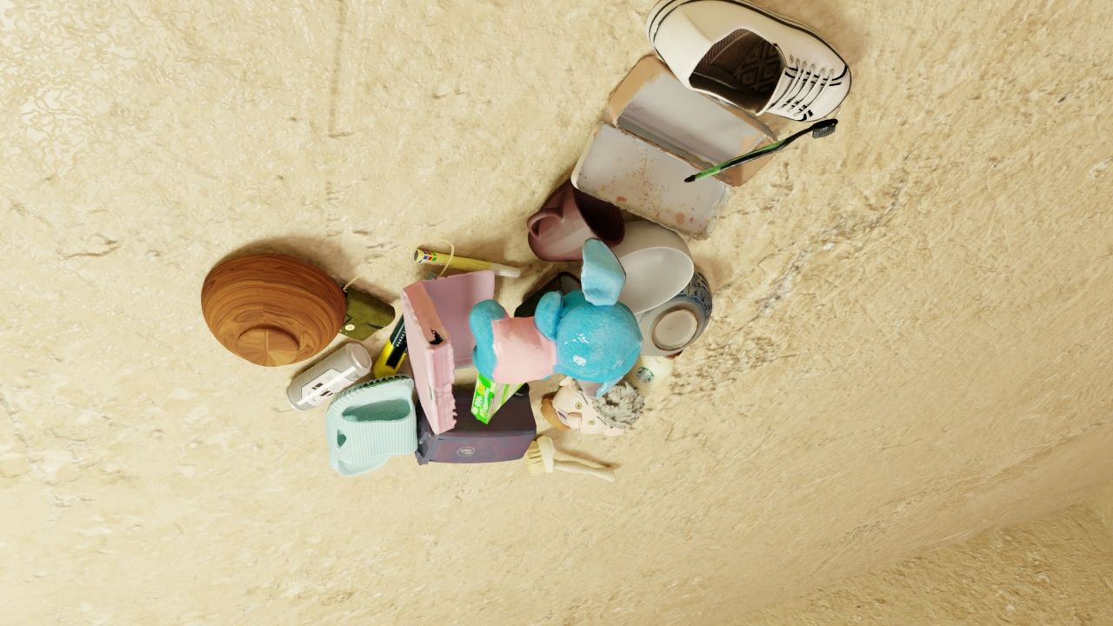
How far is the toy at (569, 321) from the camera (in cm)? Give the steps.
Edge pixels: (469, 324), (638, 325)
Physical size ≈ 18.4 cm
Size in pixels = √((638 − 469)² + (325 − 324)²) = 169 px
Focal length ≈ 800 px
Depth = focal length × physical size ÷ size in pixels = 800 × 18.4 ÷ 169 = 87.1 cm
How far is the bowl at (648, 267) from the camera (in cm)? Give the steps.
Edge pixels: (641, 220), (641, 313)
Physical size ≈ 11.1 cm
Size in pixels = 313 − 220 = 93 px
Depth = focal length × physical size ÷ size in pixels = 800 × 11.1 ÷ 93 = 95.5 cm
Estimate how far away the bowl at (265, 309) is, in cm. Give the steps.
Edge pixels: (201, 309), (346, 309)
Physical size ≈ 15.1 cm
Size in pixels = 346 − 201 = 145 px
Depth = focal length × physical size ÷ size in pixels = 800 × 15.1 ÷ 145 = 83.3 cm
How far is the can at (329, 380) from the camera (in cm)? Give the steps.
Edge pixels: (289, 402), (367, 351)
Physical size ≈ 11.3 cm
Size in pixels = √((367 − 289)² + (402 − 351)²) = 93 px
Depth = focal length × physical size ÷ size in pixels = 800 × 11.3 ÷ 93 = 97.2 cm
